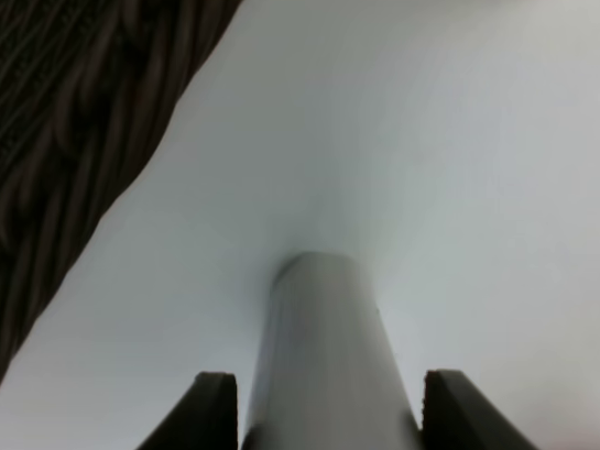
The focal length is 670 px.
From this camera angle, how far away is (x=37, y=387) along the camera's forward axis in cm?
21.7

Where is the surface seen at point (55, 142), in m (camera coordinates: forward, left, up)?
(0.106, 0.038, 0.013)

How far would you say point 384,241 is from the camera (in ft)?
0.673

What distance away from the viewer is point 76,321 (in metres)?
0.212

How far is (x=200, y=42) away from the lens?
0.105 meters

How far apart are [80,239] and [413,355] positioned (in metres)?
0.129

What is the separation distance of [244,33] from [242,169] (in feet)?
0.129

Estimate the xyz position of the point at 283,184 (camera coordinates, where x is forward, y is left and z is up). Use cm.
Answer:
(20.2, 0.5, 1.2)

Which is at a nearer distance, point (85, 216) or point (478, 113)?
point (85, 216)

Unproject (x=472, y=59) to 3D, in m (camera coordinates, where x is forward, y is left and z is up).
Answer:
(0.194, -0.050, 0.048)

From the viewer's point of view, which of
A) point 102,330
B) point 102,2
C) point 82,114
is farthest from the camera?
point 102,330

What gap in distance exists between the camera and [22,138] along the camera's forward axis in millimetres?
194

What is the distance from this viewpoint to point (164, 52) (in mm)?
102

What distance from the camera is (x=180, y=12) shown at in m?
0.102

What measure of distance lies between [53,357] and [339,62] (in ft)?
0.420

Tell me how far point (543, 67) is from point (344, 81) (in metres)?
0.057

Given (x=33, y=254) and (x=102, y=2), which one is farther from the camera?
(x=102, y=2)

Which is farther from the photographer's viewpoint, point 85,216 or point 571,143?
point 571,143

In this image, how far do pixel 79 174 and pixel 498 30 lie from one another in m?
0.134

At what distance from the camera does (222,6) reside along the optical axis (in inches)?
4.11

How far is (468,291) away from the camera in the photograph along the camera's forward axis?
0.208 metres

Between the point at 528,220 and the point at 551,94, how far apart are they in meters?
0.038

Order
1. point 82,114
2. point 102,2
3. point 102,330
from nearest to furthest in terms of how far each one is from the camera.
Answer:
point 82,114
point 102,2
point 102,330
